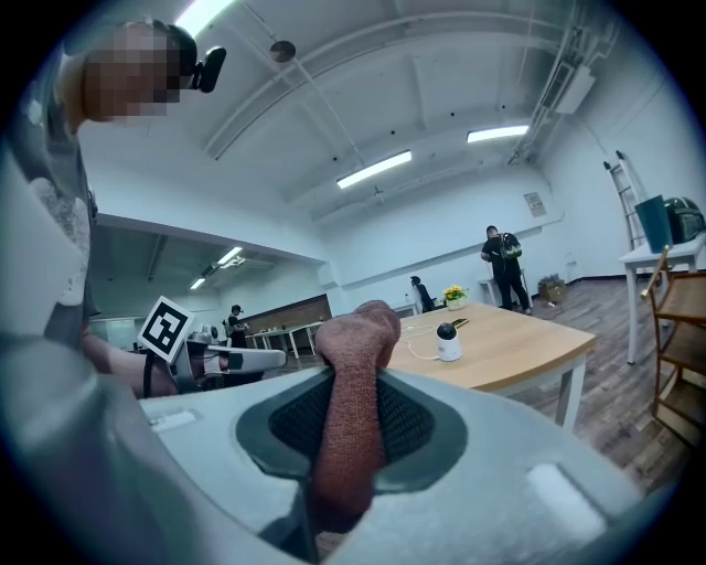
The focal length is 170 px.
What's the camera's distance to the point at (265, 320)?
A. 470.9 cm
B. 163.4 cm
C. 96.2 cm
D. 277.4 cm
A
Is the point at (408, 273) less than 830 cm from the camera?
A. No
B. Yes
B
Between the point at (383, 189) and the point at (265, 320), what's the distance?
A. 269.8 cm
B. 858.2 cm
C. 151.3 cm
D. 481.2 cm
D
